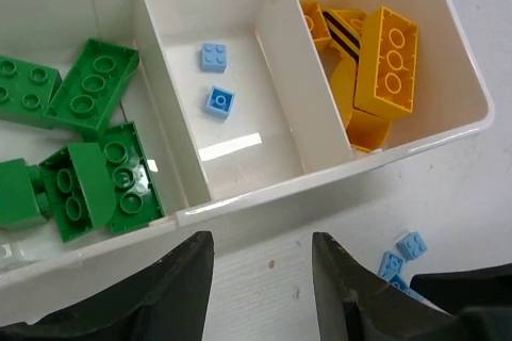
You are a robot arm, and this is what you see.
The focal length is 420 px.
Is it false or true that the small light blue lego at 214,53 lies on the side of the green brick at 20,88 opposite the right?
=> False.
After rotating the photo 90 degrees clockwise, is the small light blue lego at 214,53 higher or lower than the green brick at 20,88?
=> Lower.
